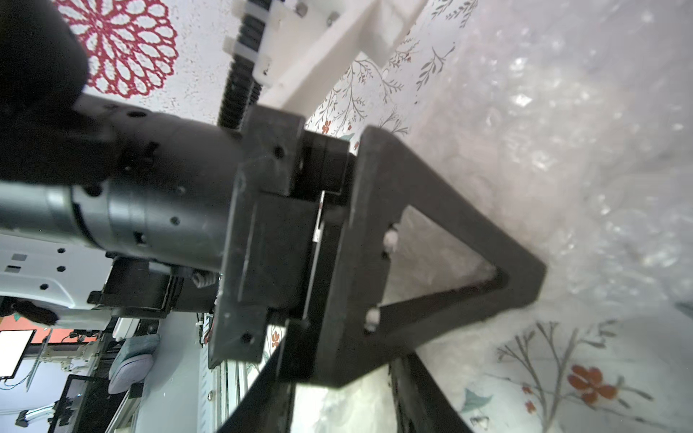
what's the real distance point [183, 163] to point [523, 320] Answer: 15.6 centimetres
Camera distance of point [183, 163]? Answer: 7.5 centimetres
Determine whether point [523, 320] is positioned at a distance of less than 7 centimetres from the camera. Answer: No
